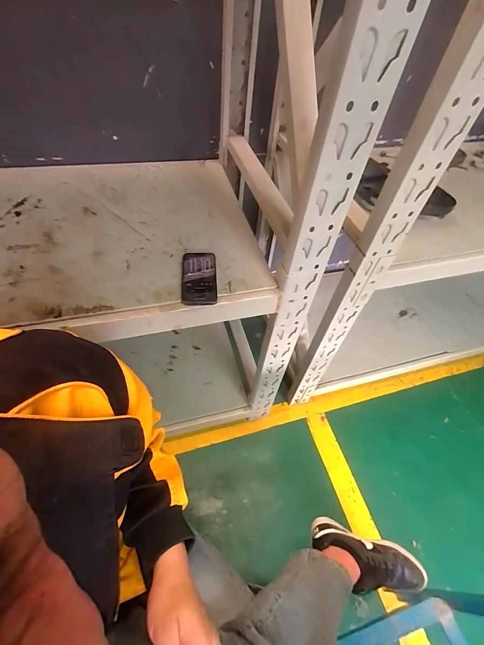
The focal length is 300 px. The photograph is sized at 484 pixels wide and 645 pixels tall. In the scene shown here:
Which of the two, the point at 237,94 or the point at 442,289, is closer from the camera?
the point at 237,94

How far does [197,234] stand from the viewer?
736 mm

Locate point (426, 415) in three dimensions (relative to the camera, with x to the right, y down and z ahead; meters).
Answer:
(0.764, 0.385, 1.258)

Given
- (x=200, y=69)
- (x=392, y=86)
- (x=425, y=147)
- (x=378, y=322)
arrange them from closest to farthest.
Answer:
(x=392, y=86), (x=425, y=147), (x=200, y=69), (x=378, y=322)

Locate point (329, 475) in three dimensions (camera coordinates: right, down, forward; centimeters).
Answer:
(30.8, 54.2, 107.4)

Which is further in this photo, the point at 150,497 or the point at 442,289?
the point at 442,289

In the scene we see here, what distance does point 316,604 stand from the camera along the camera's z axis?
488 mm

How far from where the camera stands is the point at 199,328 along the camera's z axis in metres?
1.286

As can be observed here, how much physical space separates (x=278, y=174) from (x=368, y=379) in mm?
854

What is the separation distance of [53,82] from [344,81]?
1236 millimetres

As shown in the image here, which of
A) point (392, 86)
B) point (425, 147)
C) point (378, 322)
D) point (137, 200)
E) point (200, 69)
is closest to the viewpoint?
point (392, 86)

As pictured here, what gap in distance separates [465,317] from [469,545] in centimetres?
94.3

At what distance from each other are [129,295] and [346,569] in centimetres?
73.1

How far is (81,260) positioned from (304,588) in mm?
748

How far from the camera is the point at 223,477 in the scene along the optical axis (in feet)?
3.591

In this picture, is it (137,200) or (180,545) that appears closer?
(180,545)

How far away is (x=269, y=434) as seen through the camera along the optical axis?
117.1 centimetres

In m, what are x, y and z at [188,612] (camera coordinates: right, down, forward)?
(-0.058, 0.314, 0.328)

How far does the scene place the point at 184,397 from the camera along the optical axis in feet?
3.742

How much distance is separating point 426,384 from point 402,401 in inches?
6.19

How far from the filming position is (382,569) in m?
0.669

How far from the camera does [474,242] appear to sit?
78.2 cm

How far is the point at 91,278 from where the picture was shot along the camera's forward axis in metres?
0.626
